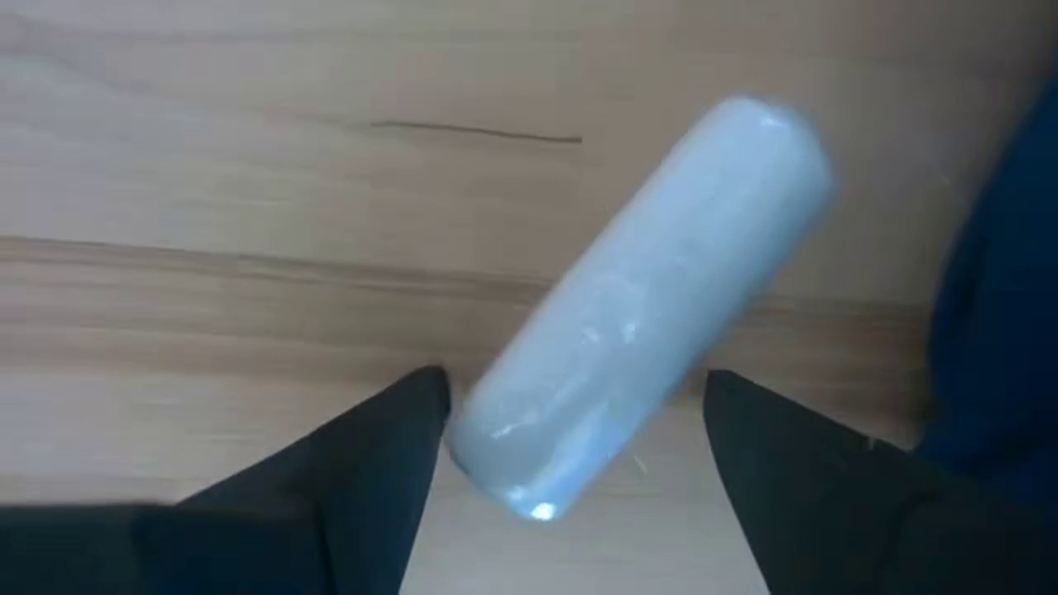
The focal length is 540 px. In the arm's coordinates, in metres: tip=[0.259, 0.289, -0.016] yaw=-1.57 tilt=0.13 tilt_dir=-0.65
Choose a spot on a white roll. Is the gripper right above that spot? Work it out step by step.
White roll: at (645, 306)
Spot straight below the gripper: (579, 385)
Offset right in the picture: about 0.008 m
Offset up in the picture: about 0.021 m
Picture right, in the arm's axes = (cos(yaw), sin(yaw)) = (cos(-1.57), sin(-1.57)) = (0.001, -1.000)
Picture up, in the arm's axes = (-sin(yaw), cos(yaw)) = (1.000, 0.001)
Move = offset right * picture right + offset up * picture up = 0.008 * (0.001, -1.000) + 0.021 * (1.000, 0.001) = (0.021, -0.008) m
New position = tip + move = (0.259, 0.289) + (0.021, -0.008) = (0.280, 0.281) m
Distance to move = sqrt(0.021^2 + (-0.008)^2) = 0.022 m
Lined up (within 0.02 m)? 0.022 >= 0.02, so no
